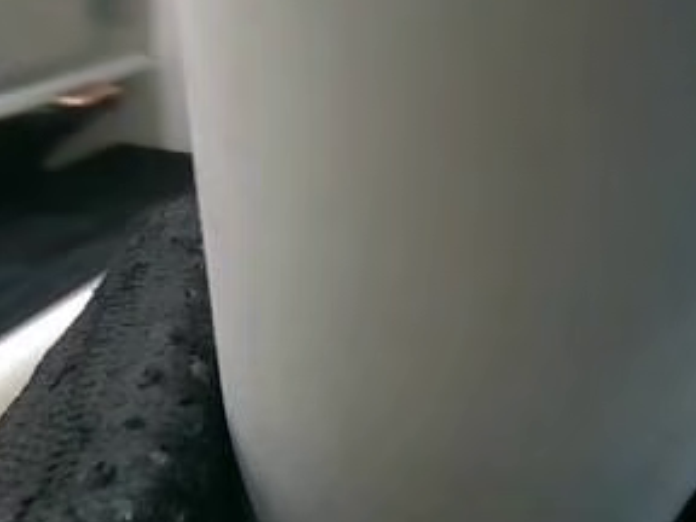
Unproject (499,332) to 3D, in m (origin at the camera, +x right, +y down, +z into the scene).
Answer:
(0.009, 0.004, 0.060)

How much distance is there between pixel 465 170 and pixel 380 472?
0.02 meters

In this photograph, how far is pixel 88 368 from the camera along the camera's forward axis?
0.213 feet

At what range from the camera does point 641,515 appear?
0.07 meters

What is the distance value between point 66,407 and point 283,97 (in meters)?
0.02

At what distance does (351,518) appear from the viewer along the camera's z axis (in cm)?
6.3

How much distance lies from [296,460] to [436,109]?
0.02 meters

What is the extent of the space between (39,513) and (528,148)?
0.03m

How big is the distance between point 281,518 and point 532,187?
0.03m

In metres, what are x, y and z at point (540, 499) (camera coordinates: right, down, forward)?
(0.011, 0.014, 0.061)

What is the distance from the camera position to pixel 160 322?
0.225ft

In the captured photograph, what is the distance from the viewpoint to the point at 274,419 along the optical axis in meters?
0.06

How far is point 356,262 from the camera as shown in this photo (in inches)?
2.34

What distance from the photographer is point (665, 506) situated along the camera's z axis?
0.216ft

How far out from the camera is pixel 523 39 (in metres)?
0.05

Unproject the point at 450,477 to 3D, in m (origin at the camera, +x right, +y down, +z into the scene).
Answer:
(0.006, 0.013, 0.060)

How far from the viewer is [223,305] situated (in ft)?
0.20

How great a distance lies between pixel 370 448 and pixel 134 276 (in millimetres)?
25
